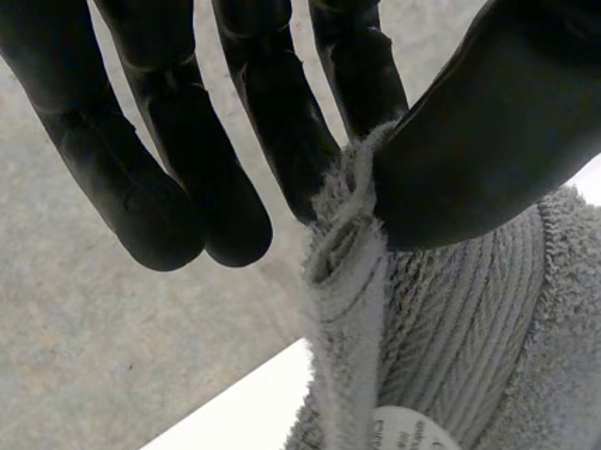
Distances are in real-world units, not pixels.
Q1. Kindly provide the distance between the spot at pixel (95, 380) and the spot at pixel (104, 360).
A1. Approximately 2.8 cm.

Q2. The spot at pixel (68, 246) from the spot at pixel (41, 388), distance?
A2. roughly 18.1 cm

Q3. What is the true 3D distance from the spot at pixel (235, 380) to the spot at pixel (3, 272)?
A3. The distance is about 32.7 cm.

Q4. Distance of the spot at pixel (68, 246) from the lens?
A4. Roughly 71.3 cm from the viewpoint.

Q5. Distance from camera to the spot at pixel (73, 357): does it exceed 40 cm? Yes or no?
A5. Yes

Q6. What's the camera's distance to the spot at pixel (3, 272)?
A6. 68.4 cm, roughly.

Q7. what is distance of the spot at pixel (95, 380) to the camera
A7. The spot at pixel (95, 380) sits about 70.7 cm away.

